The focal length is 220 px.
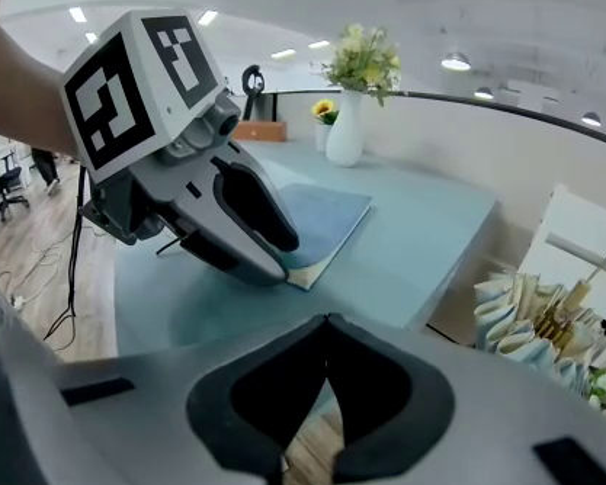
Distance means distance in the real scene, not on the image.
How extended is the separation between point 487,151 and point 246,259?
0.719m

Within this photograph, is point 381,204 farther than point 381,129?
No

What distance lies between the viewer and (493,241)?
0.546 m

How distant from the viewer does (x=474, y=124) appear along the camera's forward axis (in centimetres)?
47.5

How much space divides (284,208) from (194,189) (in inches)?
3.50

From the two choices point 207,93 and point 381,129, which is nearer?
point 207,93

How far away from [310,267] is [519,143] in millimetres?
684

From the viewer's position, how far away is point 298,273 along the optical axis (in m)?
0.197

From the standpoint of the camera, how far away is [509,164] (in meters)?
0.439

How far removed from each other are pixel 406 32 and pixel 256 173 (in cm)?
505.7

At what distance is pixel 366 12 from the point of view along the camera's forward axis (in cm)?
229.8

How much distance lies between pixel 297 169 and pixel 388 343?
47.3 centimetres

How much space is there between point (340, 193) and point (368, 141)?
592mm

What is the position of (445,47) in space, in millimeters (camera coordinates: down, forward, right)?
(-3961, 2826, 2868)

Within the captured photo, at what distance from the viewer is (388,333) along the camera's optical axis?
3.58 inches

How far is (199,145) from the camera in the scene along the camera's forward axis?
120mm

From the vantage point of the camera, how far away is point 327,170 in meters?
0.507

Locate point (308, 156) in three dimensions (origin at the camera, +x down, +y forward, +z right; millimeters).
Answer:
(-263, 634, 14)

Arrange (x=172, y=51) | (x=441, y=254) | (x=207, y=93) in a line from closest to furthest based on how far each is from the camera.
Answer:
(x=172, y=51), (x=207, y=93), (x=441, y=254)

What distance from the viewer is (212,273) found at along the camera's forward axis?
0.195 metres

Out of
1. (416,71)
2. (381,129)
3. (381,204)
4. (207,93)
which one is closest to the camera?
(207,93)

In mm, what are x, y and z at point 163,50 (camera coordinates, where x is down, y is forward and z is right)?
(-86, 72, -70)
